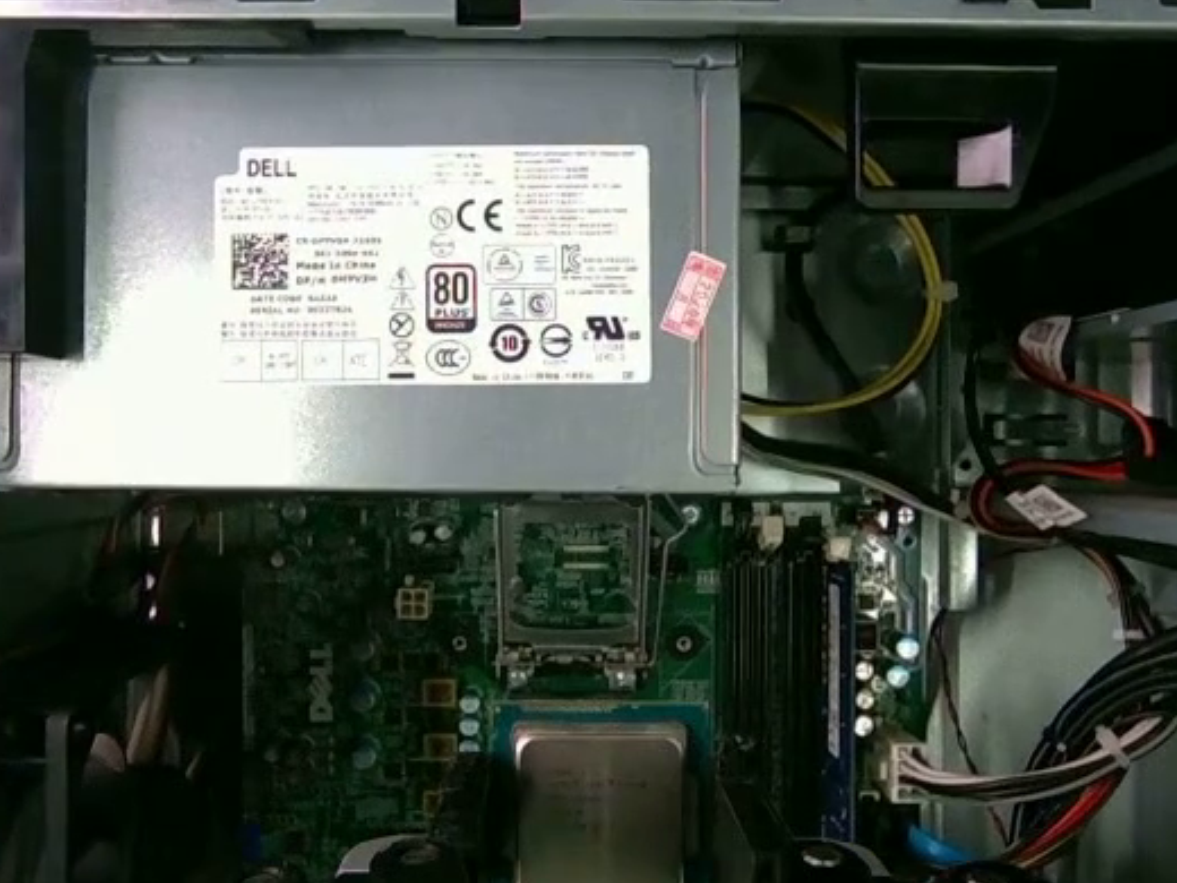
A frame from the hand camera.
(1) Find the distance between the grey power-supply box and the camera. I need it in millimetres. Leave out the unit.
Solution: 159
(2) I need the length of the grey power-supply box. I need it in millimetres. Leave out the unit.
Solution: 115
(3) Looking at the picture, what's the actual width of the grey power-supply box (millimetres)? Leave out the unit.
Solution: 78
